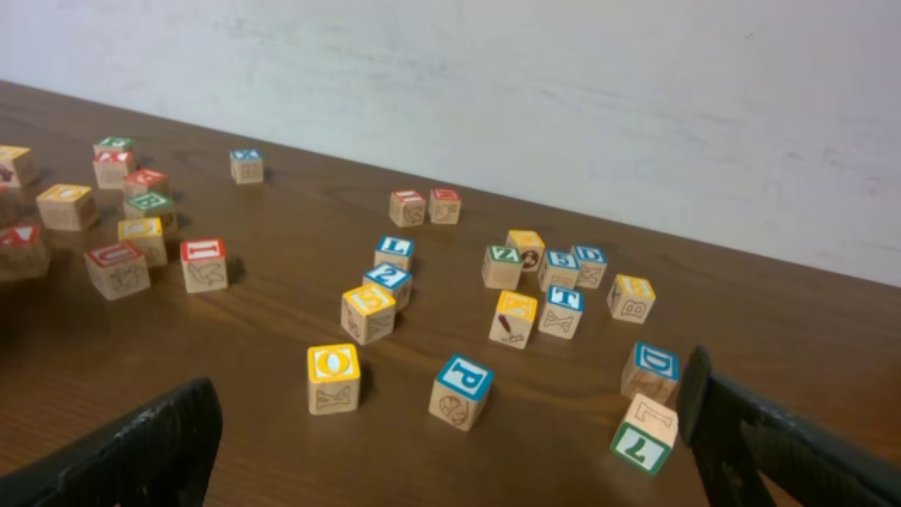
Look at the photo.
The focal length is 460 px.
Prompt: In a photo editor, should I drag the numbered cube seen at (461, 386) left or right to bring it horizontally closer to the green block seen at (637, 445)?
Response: right

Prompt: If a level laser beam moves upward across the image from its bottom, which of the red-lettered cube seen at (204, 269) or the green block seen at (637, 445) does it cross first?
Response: the green block

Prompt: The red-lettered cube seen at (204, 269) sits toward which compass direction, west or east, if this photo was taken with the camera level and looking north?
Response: west

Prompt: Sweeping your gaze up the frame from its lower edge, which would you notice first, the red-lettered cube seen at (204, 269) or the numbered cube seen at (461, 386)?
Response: the numbered cube

